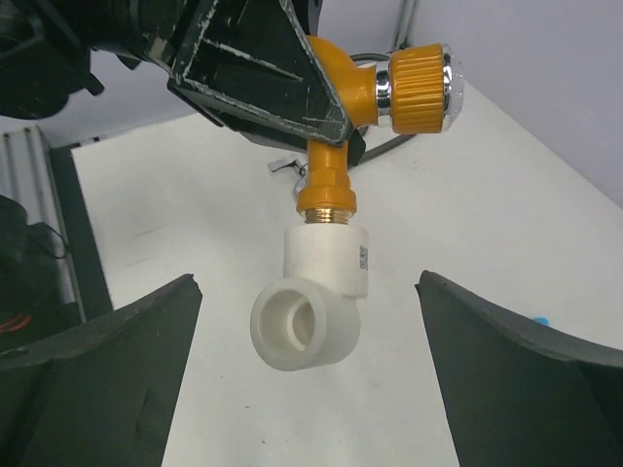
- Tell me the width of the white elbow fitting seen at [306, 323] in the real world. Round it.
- 4 cm
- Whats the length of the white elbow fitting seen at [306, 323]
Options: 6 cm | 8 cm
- 6 cm
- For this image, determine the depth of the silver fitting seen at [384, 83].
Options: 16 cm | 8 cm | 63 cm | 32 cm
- 16 cm
